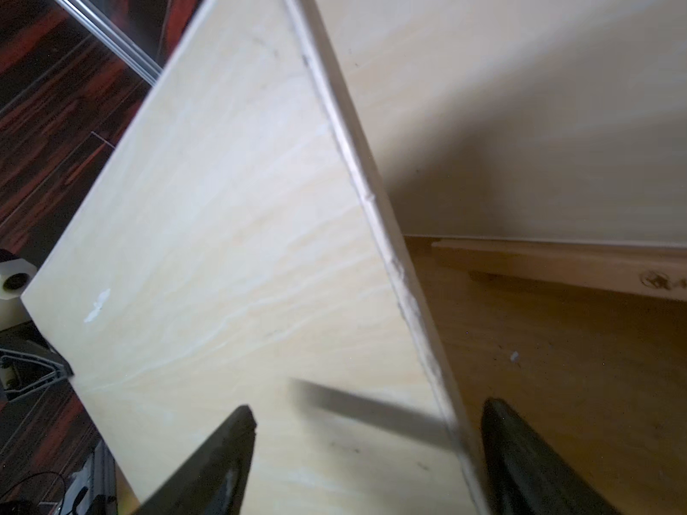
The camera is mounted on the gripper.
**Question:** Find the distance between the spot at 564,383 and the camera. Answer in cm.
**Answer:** ~17.6 centimetres

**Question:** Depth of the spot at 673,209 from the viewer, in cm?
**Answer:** ~12.7 centimetres

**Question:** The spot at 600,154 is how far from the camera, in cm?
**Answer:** ~13.6 centimetres

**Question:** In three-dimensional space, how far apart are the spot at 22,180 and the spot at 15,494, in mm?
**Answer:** ~626 millimetres

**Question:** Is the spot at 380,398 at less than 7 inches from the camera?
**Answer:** yes

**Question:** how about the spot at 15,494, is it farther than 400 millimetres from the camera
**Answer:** yes

